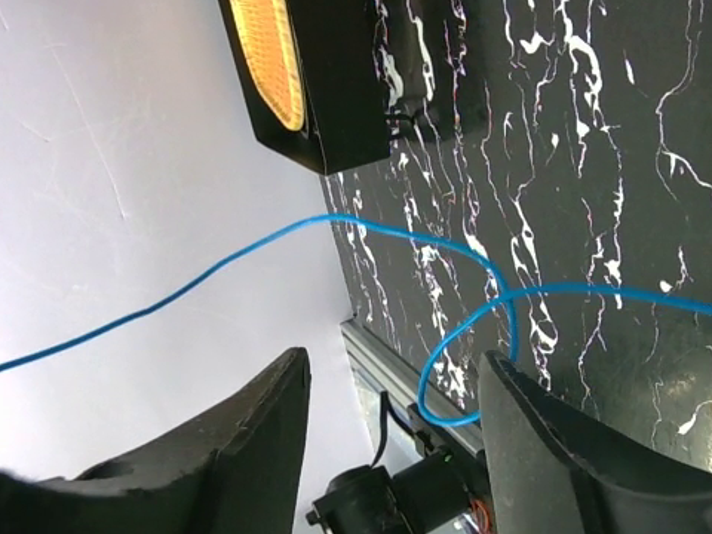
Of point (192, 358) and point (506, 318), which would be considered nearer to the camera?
point (506, 318)

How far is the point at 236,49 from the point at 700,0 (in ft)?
1.685

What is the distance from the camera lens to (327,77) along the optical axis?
0.392 m

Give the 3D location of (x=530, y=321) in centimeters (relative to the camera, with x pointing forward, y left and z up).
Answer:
(36.6, -11.2, -3.5)

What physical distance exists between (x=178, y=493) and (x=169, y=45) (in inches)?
25.43

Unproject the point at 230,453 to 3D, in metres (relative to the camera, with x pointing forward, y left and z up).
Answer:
(0.083, 0.018, -0.026)

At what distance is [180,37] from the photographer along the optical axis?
2.069ft

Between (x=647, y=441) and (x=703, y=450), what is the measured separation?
0.124 feet

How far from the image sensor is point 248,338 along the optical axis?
2.517ft

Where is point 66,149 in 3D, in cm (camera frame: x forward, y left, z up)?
(62.6, 29.9, 12.2)

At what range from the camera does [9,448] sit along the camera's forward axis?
70.0cm

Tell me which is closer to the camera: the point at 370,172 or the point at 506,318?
the point at 506,318

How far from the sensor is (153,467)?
75 mm

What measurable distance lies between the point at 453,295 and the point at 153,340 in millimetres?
422

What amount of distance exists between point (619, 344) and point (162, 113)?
53.7 centimetres

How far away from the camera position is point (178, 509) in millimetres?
62

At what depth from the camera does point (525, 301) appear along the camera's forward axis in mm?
363

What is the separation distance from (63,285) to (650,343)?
611 millimetres

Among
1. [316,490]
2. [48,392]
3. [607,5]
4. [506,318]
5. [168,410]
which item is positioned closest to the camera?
[607,5]

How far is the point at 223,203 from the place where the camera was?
70.2 centimetres

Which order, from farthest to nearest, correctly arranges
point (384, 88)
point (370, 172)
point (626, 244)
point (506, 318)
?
point (370, 172), point (384, 88), point (506, 318), point (626, 244)

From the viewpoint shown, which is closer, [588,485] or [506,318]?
[588,485]

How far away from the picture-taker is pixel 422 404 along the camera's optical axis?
0.588m
